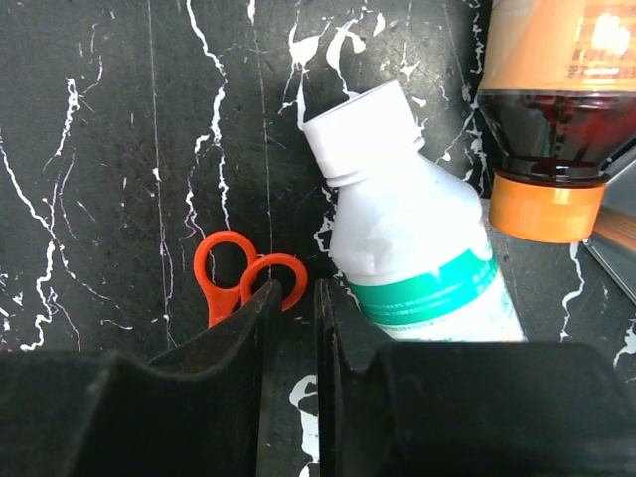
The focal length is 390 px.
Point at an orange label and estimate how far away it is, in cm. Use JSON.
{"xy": [553, 45], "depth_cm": 8.8}
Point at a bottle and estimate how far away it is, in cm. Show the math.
Position in the image: (411, 248)
Edge pixels: (330, 252), (480, 203)
Size in the image = √((480 − 330)² + (252 − 203)²) = 158 px
Physical size ≈ 4.3 cm
Depth = focal length × physical size / size in the image = 390 × 4.3 / 158 = 10.6 cm
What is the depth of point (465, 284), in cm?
10.2
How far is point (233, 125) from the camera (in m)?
0.13
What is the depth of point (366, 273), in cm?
10.5
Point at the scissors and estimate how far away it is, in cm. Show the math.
Position in the image: (222, 300)
Edge pixels: (198, 282), (299, 260)
Size in the image = √((299 − 198)² + (282 − 260)²) = 103 px
Physical size ≈ 3.9 cm
Depth = focal length × physical size / size in the image = 390 × 3.9 / 103 = 14.8 cm
